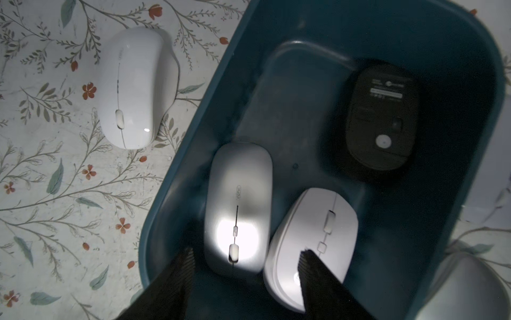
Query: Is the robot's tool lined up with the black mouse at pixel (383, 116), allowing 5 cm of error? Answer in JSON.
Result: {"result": false}
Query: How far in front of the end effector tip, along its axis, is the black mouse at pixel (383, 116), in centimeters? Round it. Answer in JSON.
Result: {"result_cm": 8}
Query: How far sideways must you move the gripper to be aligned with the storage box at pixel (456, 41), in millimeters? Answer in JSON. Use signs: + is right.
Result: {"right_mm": 134}
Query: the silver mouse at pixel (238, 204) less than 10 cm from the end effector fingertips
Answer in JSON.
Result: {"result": true}
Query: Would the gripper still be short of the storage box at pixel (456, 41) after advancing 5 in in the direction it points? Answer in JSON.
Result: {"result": false}
